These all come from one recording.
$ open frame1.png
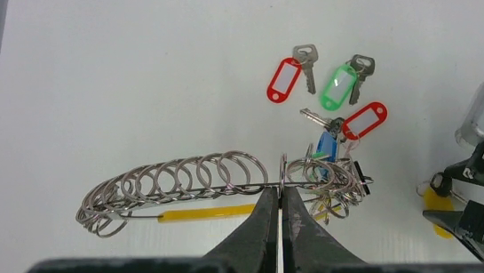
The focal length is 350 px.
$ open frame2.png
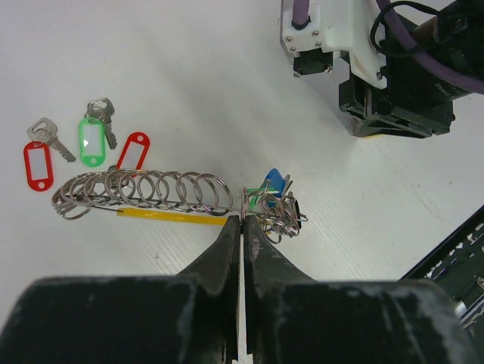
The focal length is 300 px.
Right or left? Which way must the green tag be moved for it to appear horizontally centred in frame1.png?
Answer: left
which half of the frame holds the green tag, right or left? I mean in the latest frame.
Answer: left
